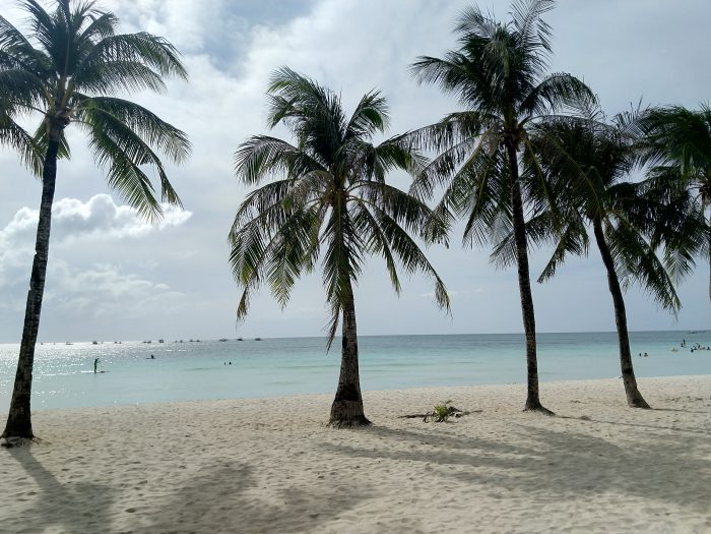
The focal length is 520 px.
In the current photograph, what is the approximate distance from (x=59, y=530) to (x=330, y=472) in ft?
11.0

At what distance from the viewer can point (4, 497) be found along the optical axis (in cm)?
603

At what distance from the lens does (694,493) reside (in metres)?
5.80

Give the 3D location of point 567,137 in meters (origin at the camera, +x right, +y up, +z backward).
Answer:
(5.17, 3.15, -12.67)

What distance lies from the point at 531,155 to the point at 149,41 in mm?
8737

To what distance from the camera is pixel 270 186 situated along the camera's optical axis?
470 inches

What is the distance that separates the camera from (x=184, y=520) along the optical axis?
5262mm

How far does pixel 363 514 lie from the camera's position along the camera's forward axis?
17.6ft

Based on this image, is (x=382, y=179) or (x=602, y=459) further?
(x=382, y=179)

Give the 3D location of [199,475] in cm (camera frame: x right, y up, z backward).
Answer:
(-212, -283, -707)

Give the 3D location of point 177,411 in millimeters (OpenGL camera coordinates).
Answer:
(-5123, -4145, -14930)

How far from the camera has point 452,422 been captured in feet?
38.9

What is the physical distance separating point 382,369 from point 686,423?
31847 millimetres

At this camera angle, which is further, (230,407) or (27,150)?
(230,407)

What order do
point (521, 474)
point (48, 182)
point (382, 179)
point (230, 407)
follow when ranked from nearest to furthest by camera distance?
point (521, 474)
point (48, 182)
point (382, 179)
point (230, 407)

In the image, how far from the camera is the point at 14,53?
9938 mm

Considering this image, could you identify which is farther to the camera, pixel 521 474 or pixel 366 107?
pixel 366 107

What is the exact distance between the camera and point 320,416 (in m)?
13.2

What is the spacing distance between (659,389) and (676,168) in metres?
9.63

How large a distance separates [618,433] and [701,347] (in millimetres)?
75097

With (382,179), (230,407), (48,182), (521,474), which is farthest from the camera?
(230,407)

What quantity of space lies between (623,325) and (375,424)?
704 cm

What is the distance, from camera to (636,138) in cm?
1334
